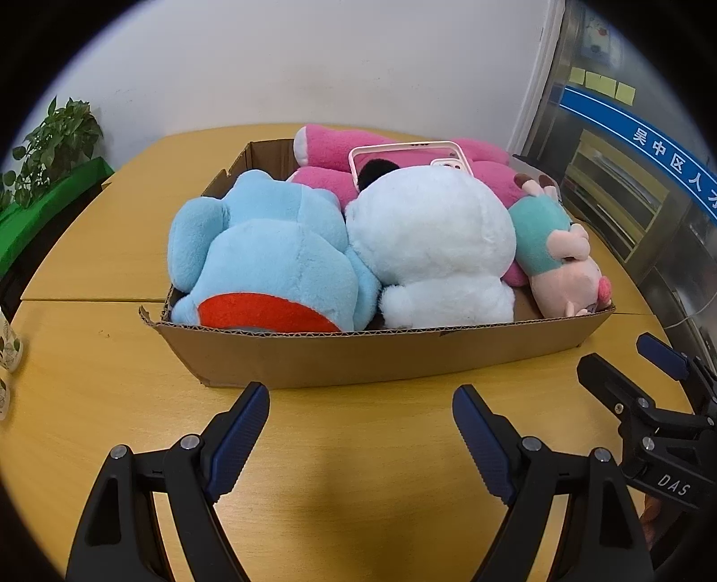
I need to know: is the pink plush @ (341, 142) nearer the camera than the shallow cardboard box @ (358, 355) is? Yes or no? no
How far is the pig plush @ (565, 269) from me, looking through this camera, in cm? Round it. ~24 centimeters
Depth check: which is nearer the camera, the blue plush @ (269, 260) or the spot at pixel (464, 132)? the blue plush @ (269, 260)
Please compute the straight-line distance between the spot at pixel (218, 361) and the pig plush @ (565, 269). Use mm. ~340 millimeters
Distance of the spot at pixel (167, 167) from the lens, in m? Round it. ~0.47 meters
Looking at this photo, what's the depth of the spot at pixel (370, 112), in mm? ~753 millimeters
